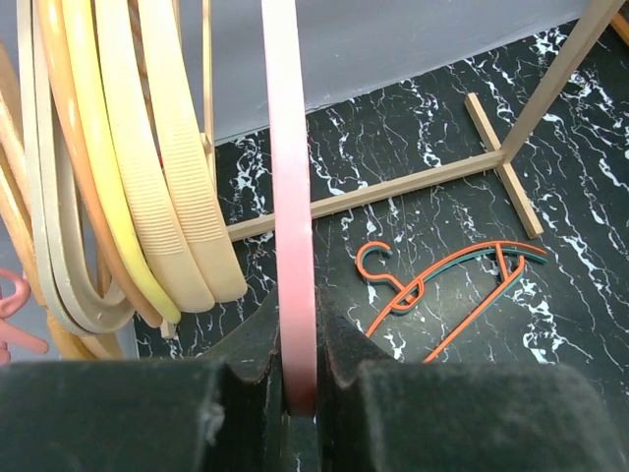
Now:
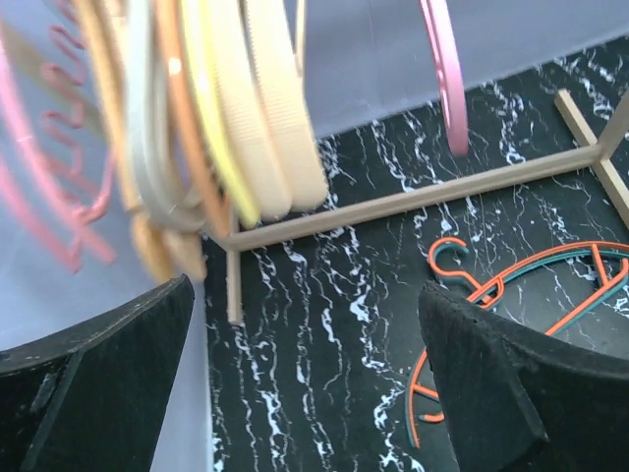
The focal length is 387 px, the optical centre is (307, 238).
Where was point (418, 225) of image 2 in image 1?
[345, 227]
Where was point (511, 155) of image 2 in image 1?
[428, 156]
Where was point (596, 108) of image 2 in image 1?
[499, 111]
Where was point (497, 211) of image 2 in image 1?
[417, 212]
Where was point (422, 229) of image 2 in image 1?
[349, 231]
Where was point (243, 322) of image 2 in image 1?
[176, 334]
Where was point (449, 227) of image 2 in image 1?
[374, 228]
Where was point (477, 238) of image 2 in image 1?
[399, 239]
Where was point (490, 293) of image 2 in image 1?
[413, 292]
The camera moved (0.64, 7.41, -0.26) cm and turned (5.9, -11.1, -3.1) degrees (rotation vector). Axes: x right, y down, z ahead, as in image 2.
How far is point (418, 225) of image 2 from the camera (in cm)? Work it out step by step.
Same point in image 1: (345, 227)
Lens distortion: small
Corrected for the turn = (345, 227) rotated by (-5.9, 11.1, 3.1) degrees = (423, 272)
Shift in y = 272 - 225 = 47 px
Pixels from centre = 272 - 238 = 34 px
Depth = (focal length * move down - pixels from centre * move ahead) / shift = (387 * 7.41 - 34 * (-0.26)) / 47 = (2867.67 - (-8.84)) / 47 = 2876.51 / 47 = 61.2 cm
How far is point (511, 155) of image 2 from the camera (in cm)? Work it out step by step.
Same point in image 1: (428, 156)
Lens distortion: small
Corrected for the turn = (428, 156) rotated by (-5.9, 11.1, 3.1) degrees = (518, 201)
Shift in y = 201 - 155 = 46 px
Pixels from centre = 201 - 238 = -37 px
Depth = (focal length * move down - pixels from centre * move ahead) / shift = (387 * 7.41 - (-37) * (-0.26)) / 46 = (2867.67 - 9.62) / 46 = 2858.05 / 46 = 62.1 cm
